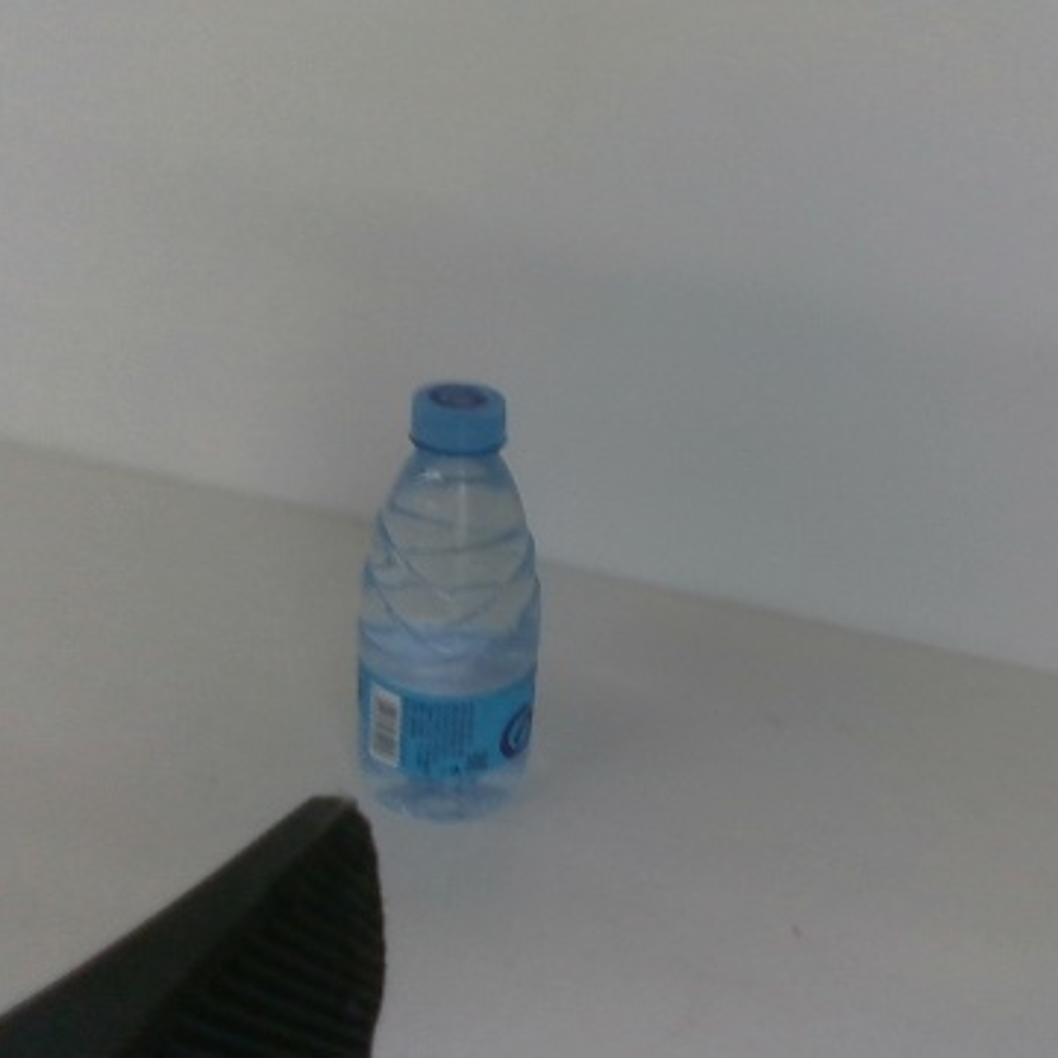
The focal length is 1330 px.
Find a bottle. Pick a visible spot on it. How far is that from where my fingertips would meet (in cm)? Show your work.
Where the fingertips would meet: at (790, 883), depth ≈ 11.9 cm
Bottle: at (454, 603), depth ≈ 45.3 cm
Forward = object depth - fingertip depth = 45.3 - 11.9 = 33.4 cm
Right of the fingertips ≈ -9.6 cm
Down from the fingertips ≈ -0.6 cm
Straight-line distance = √(forward² + right² + down²) = √(33.4² + (-9.6)² + (-0.6)²) = 34.8 cm
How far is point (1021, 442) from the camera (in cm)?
61.4
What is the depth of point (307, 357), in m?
0.668
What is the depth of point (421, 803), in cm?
49.2
